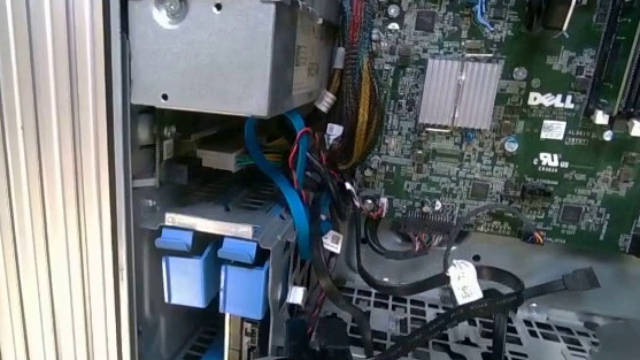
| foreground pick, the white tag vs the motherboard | The white tag. |
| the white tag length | 0.020 m. |
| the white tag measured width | 0.014 m. |
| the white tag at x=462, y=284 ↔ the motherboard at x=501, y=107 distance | 0.130 m. |
